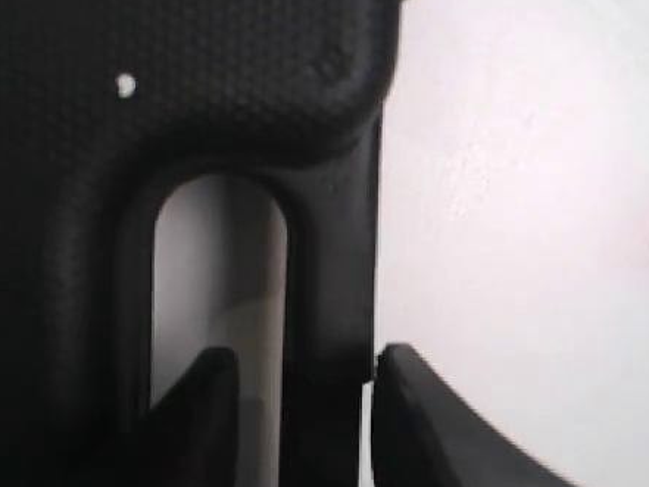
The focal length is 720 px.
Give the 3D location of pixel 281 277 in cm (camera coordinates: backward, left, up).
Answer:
(-15.0, 0.9, -0.7)

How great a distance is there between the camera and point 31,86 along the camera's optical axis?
0.290 feet

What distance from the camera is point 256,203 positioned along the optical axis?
0.147 metres

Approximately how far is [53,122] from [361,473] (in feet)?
0.327

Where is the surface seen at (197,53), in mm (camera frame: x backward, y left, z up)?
(-91, 16, 24)

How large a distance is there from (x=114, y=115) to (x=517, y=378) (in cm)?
11.1

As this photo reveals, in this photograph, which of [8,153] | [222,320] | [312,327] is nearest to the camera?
[8,153]

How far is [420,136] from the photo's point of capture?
15.4cm

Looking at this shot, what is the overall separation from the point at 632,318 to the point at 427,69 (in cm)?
7.2

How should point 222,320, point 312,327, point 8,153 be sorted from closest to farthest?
point 8,153, point 312,327, point 222,320

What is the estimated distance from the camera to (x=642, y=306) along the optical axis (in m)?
0.166

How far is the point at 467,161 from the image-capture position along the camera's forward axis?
156 mm

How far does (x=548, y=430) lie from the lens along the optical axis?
0.166 m

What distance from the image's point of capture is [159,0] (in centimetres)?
8.9

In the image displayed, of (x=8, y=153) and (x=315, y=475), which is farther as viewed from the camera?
(x=315, y=475)

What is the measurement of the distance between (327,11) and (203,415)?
54 mm

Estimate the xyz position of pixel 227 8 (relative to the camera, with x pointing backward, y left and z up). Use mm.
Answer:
(-91, 12, 30)

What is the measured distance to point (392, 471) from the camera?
0.345 feet

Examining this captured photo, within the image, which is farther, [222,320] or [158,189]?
[222,320]

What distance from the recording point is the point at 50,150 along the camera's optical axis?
0.294ft

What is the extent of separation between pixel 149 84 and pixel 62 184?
1.7 cm

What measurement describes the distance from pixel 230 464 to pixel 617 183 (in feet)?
0.345

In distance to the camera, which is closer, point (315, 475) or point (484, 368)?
point (315, 475)
